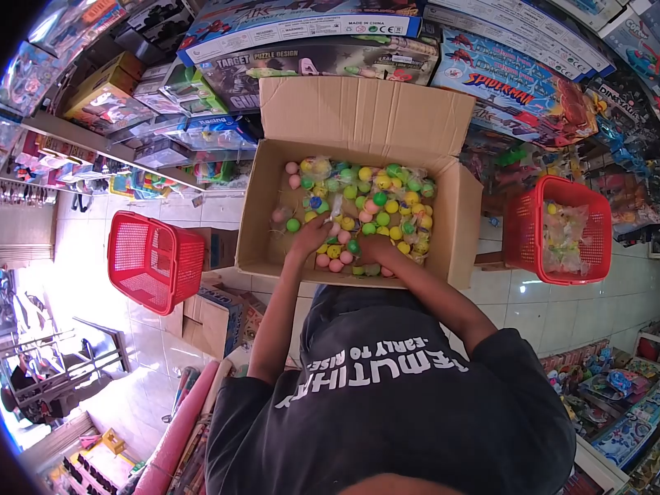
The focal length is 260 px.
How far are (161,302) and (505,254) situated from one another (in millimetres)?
1181

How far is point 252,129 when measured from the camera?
2.328 ft

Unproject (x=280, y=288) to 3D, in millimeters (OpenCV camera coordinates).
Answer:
(-93, 76, 464)

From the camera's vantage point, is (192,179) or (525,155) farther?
(192,179)

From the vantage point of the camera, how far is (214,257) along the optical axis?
889mm

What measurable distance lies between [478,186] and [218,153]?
47.62 inches

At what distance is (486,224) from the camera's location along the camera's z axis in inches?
52.18

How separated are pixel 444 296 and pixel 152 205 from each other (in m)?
1.897

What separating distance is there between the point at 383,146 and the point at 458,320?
0.391 m

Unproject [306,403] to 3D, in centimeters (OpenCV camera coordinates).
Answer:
(-2.7, 15.3, 21.6)

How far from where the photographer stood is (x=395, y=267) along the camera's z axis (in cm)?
50.8

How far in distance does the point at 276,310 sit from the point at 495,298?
138.6cm

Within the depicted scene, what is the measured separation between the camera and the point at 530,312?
1.275 m

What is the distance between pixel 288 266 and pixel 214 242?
0.522 metres

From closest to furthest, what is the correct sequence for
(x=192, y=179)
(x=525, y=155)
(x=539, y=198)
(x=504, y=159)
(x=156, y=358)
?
(x=539, y=198) < (x=525, y=155) < (x=504, y=159) < (x=192, y=179) < (x=156, y=358)

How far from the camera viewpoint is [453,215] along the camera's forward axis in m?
0.513

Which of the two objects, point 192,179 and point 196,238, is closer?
point 196,238

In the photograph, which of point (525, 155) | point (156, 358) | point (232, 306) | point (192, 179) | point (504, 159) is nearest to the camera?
point (525, 155)

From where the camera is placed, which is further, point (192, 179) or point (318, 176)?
point (192, 179)

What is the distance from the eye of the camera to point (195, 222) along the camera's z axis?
148.8cm

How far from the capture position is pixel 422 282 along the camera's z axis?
0.454 metres

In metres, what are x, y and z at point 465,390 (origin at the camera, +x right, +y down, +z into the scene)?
(0.124, 0.136, 0.186)

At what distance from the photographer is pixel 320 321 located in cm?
47.5
